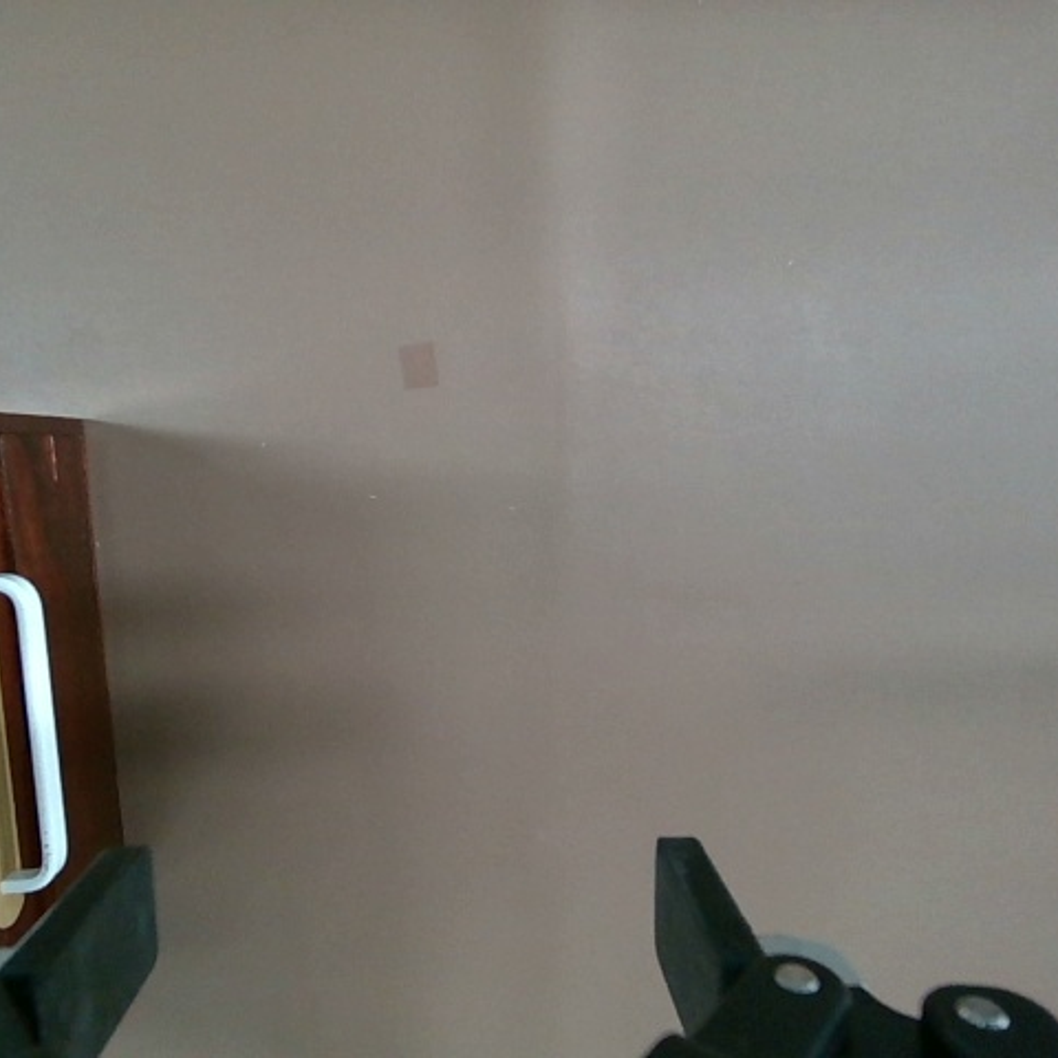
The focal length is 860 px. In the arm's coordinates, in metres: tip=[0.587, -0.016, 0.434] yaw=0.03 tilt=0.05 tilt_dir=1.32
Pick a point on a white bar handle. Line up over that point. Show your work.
White bar handle: pixel (12, 585)
Where the gripper would land: (433, 546)
Error right in the image ~ -0.211 m
Error up in the image ~ 0.003 m
Image right, in the arm's axes = (cos(yaw), sin(yaw)) = (cos(0.03), sin(0.03)) = (1.000, 0.030)
Image up, in the arm's axes = (-sin(yaw), cos(yaw)) = (-0.030, 1.000)
Move = error right * image right + error up * image up = -0.211 * (1.000, 0.030) + 0.003 * (-0.030, 1.000) = (-0.211, -0.003) m
Goal = tip + move = (0.587, -0.016) + (-0.211, -0.003) = (0.376, -0.019) m
Distance to move = sqrt((-0.211)**2 + (-0.003)**2) = 0.211 m
Already lined up (within 0.02 m)? 0.211 >= 0.02, so no
